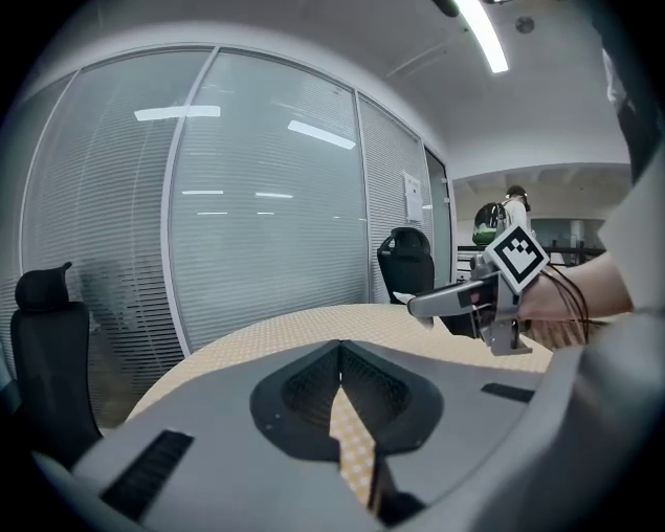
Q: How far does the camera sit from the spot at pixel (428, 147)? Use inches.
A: 62.2
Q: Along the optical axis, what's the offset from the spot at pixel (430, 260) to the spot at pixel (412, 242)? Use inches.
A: 6.3
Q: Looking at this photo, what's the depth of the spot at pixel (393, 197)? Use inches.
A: 45.9
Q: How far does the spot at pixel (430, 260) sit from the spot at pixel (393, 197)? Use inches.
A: 31.4
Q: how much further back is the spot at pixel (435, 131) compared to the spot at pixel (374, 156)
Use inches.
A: 28.2
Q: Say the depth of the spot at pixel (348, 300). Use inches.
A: 38.6
